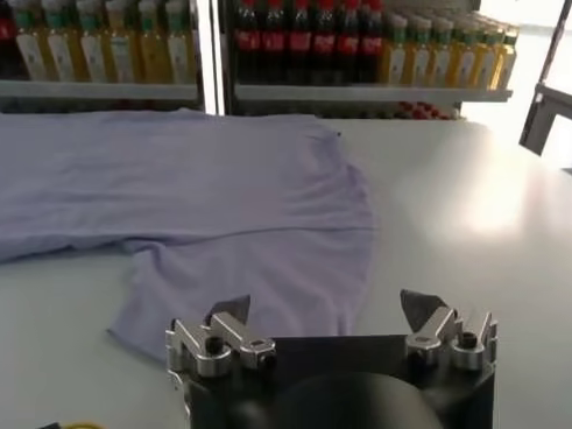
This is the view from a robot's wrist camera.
(1) What's the z-distance of point (x=471, y=55) from the camera?
Solution: 112.0 centimetres
(2) What's the z-distance of point (x=290, y=120) from the camera?
Solution: 62.0 centimetres
(3) What's the z-distance of point (x=507, y=285) from the camera?
Solution: 29.6 centimetres
